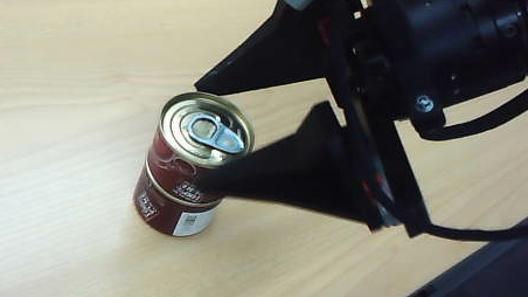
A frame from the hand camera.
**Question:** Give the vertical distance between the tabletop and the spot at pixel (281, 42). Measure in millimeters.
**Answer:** 123

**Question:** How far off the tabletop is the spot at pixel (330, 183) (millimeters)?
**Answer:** 118

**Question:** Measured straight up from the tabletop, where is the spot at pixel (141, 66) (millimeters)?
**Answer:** 0

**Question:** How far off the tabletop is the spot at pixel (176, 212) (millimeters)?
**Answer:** 31

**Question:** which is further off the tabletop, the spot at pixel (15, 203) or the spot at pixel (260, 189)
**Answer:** spot at pixel (260, 189)

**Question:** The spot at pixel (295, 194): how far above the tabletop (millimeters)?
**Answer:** 103

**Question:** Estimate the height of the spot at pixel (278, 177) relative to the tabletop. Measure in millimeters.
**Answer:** 105

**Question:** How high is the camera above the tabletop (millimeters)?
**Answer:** 278

